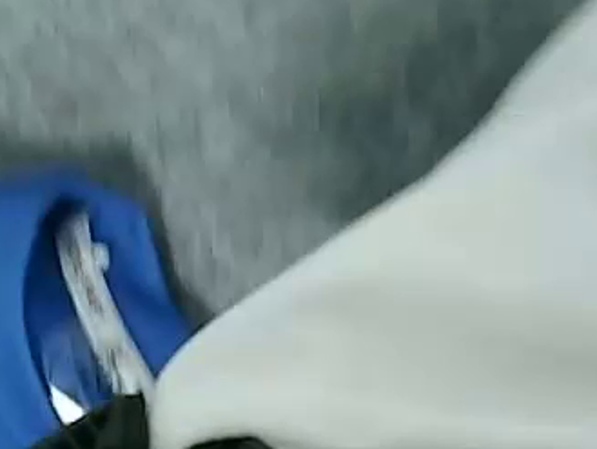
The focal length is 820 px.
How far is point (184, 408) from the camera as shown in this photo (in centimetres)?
12.6

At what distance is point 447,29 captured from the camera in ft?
0.712

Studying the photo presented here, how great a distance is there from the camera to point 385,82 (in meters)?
0.219

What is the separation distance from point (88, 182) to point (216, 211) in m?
0.036

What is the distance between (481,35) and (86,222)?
112mm

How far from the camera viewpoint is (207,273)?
0.223 meters

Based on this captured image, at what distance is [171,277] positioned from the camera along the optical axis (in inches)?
8.84

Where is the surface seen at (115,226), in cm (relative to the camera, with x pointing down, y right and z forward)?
(0.0, -4.9, 21.5)

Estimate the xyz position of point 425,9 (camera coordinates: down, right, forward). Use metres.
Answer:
(-0.054, 0.032, 0.218)

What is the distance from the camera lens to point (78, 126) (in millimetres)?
232

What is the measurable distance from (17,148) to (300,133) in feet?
0.275

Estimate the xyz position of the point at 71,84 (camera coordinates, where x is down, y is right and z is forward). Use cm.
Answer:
(-4.0, -6.5, 23.3)

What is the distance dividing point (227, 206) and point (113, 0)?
0.221 feet

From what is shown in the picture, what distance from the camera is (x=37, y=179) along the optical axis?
0.690ft

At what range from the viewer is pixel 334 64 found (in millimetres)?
221

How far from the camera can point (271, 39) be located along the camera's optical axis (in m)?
0.224

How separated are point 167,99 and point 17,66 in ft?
0.158
